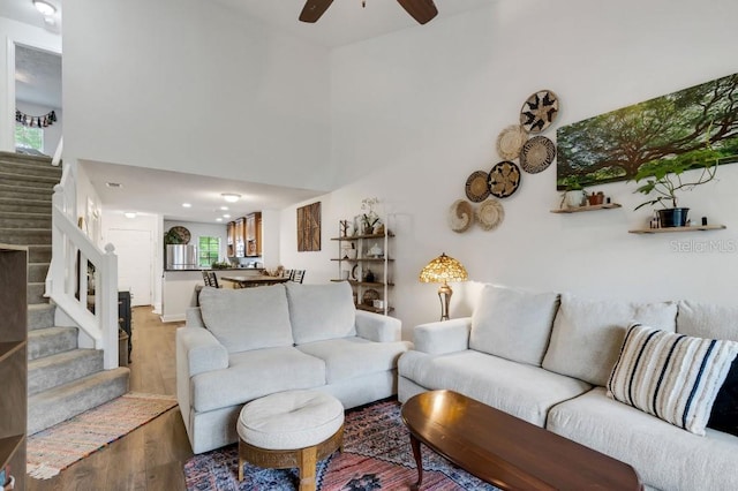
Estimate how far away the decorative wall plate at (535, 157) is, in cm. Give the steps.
Opposite edges: (537, 135), (537, 173)
True size ≈ 31.5 cm
Size in the image = 173 − 135 = 38 px
Focal length ≈ 350 px
Depth = focal length × true size ÷ size in the image = 350 × 31.5 ÷ 38 = 290.1 cm
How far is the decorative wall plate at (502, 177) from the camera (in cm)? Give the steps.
Opposite edges: (504, 160), (504, 198)
True size ≈ 33.9 cm
Size in the image = 198 − 160 = 38 px
Depth = focal length × true size ÷ size in the image = 350 × 33.9 ÷ 38 = 312.2 cm
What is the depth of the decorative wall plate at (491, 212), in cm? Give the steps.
Opposite edges: (490, 198), (490, 231)
True size ≈ 30.2 cm
Size in the image = 231 − 198 = 33 px
Depth = focal length × true size ÷ size in the image = 350 × 30.2 ÷ 33 = 320.3 cm
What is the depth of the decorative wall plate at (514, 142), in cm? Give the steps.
Opposite edges: (511, 125), (511, 161)
True size ≈ 31.7 cm
Size in the image = 161 − 125 = 36 px
Depth = focal length × true size ÷ size in the image = 350 × 31.7 ÷ 36 = 308.2 cm
